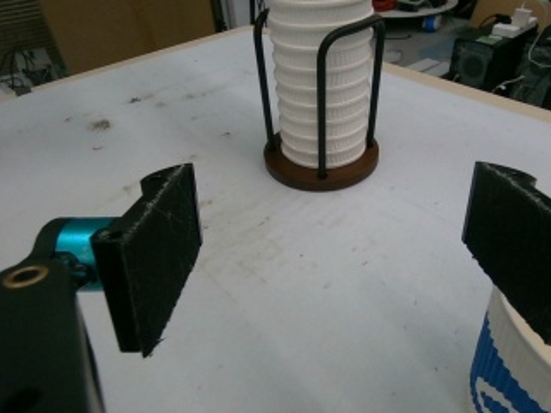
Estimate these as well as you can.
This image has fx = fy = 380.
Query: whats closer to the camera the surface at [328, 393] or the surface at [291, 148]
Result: The surface at [328, 393].
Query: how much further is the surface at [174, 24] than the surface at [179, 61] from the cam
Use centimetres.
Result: 133.3 cm.
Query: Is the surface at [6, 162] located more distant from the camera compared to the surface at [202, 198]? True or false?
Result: True.
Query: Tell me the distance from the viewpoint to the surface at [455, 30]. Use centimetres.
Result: 259.9 cm.
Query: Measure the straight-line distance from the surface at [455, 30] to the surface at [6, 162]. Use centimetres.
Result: 297.1 cm.
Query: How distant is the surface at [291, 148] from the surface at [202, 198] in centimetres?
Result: 8.8 cm.
